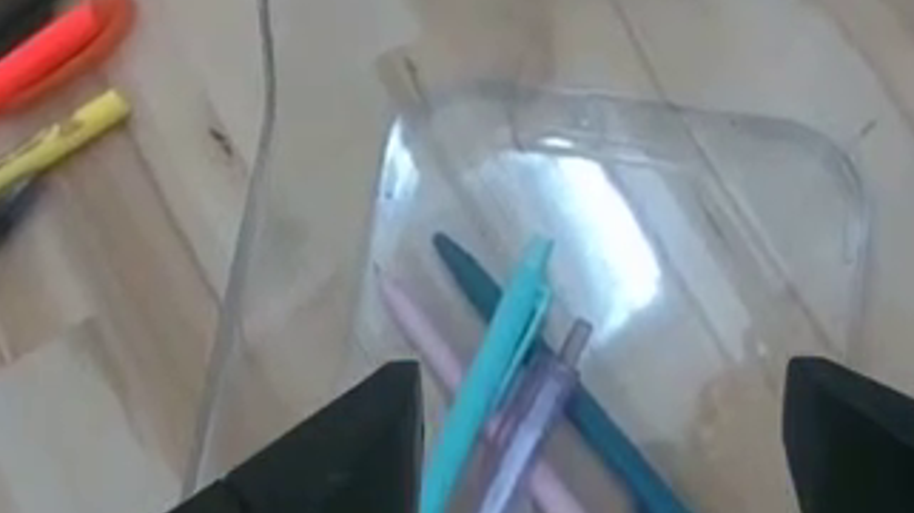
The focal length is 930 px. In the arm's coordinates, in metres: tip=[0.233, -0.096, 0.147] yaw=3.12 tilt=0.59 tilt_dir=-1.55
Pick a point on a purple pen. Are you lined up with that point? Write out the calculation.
Purple pen: pixel (548, 386)
Spot straight below the gripper: (565, 426)
Error right in the picture ~ -0.005 m
Error up in the picture ~ 0.011 m
Picture right, in the arm's axes = (cos(yaw), sin(yaw)) = (cos(3.12), sin(3.12)) = (-1.000, 0.022)
Picture up, in the arm's axes = (-sin(yaw), cos(yaw)) = (-0.022, -1.000)
Move = error right * picture right + error up * picture up = -0.005 * (-1.000, 0.022) + 0.011 * (-0.022, -1.000) = (0.005, -0.011) m
New position = tip + move = (0.233, -0.096) + (0.005, -0.011) = (0.238, -0.107) m
Length of the move = sqrt(0.005**2 + (-0.011)**2) = 0.012 m
Lined up (within 0.02 m)? 0.012 < 0.02, so yes
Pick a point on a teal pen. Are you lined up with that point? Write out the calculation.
Teal pen: pixel (516, 326)
Spot straight below the gripper: (565, 426)
Error right in the picture ~ -0.014 m
Error up in the picture ~ 0.026 m
Picture right, in the arm's axes = (cos(yaw), sin(yaw)) = (cos(3.12), sin(3.12)) = (-1.000, 0.022)
Picture up, in the arm's axes = (-sin(yaw), cos(yaw)) = (-0.022, -1.000)
Move = error right * picture right + error up * picture up = -0.014 * (-1.000, 0.022) + 0.026 * (-0.022, -1.000) = (0.013, -0.026) m
New position = tip + move = (0.233, -0.096) + (0.013, -0.026) = (0.246, -0.122) m
Length of the move = sqrt(0.013**2 + (-0.026)**2) = 0.029 m
Lined up (within 0.02 m)? 0.029 >= 0.02, so no
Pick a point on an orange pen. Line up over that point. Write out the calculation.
Orange pen: pixel (72, 44)
Spot straight below the gripper: (565, 426)
Error right in the picture ~ -0.155 m
Error up in the picture ~ 0.117 m
Picture right, in the arm's axes = (cos(yaw), sin(yaw)) = (cos(3.12), sin(3.12)) = (-1.000, 0.022)
Picture up, in the arm's axes = (-sin(yaw), cos(yaw)) = (-0.022, -1.000)
Move = error right * picture right + error up * picture up = -0.155 * (-1.000, 0.022) + 0.117 * (-0.022, -1.000) = (0.152, -0.120) m
New position = tip + move = (0.233, -0.096) + (0.152, -0.120) = (0.385, -0.216) m
Length of the move = sqrt(0.152**2 + (-0.120)**2) = 0.194 m
Lined up to begin with (within 0.02 m)? 0.194 >= 0.02, so no
